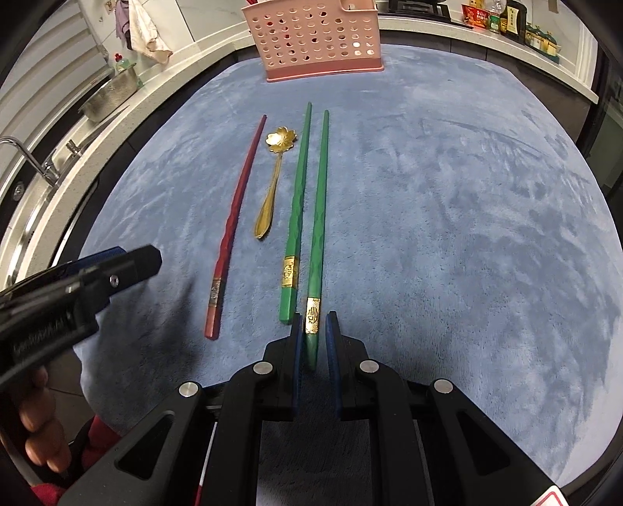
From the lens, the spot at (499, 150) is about 0.16 m away.
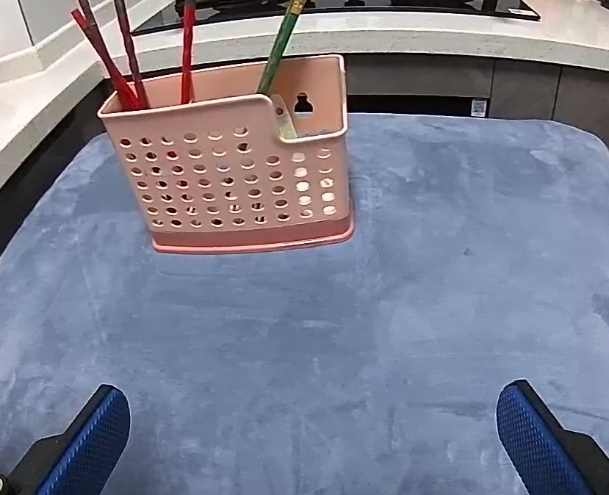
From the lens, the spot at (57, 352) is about 0.34 m away.
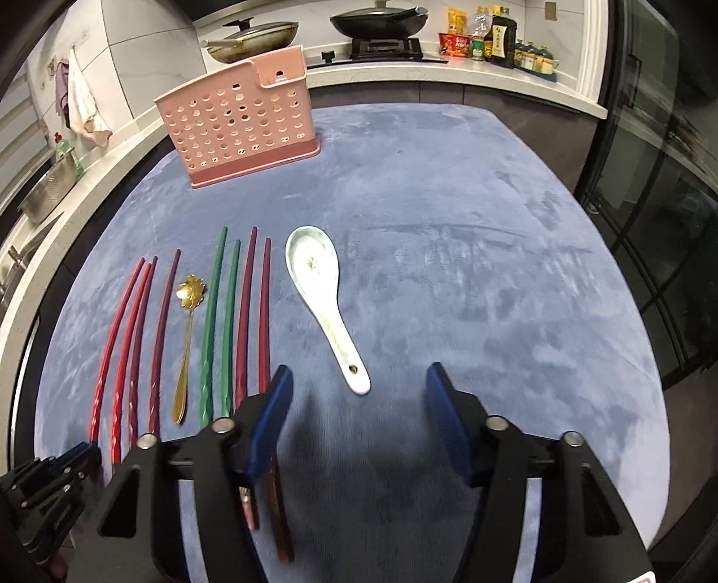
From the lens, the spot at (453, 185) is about 0.25 m away.
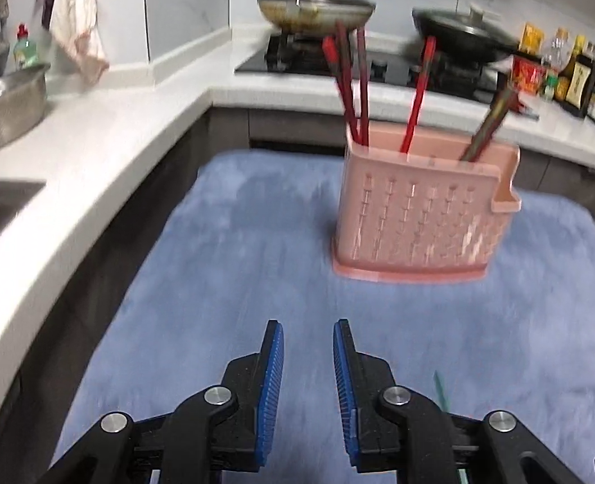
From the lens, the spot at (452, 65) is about 0.80 m away.
